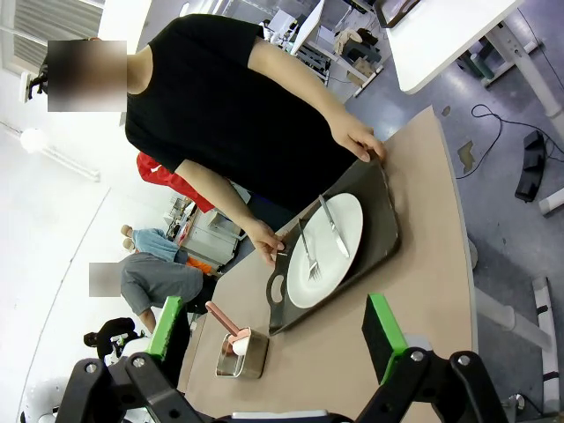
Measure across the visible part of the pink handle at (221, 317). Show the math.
Real size: about 10.9 cm
Edges: (206, 302), (237, 334)
Size in the image = sqrt((237 - 206)^2 + (334 - 302)^2) = 45 px
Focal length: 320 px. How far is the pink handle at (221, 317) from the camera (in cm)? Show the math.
Distance from the camera = focal length * real size / size in the image = 320 * 10.9 / 45 = 77.5 cm
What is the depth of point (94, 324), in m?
3.861
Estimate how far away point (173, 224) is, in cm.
520.6
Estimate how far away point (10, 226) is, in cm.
351.4
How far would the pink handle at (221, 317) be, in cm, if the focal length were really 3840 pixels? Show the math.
Distance from the camera = focal length * real size / size in the image = 3840 * 10.9 / 45 = 930.1 cm
